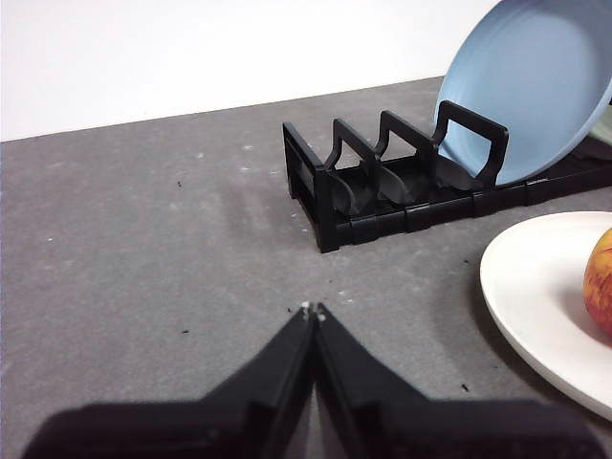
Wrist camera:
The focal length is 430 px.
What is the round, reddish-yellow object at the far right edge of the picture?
It looks like an apple
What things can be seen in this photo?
A black rack, a blue plate, a white plate, a reddish-yellow fruit, a grey tabletop and dark gripper fingers
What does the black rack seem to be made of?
It seems to be made of black plastic or coated metal.
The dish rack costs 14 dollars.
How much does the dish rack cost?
14 dollars
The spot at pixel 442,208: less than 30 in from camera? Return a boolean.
true
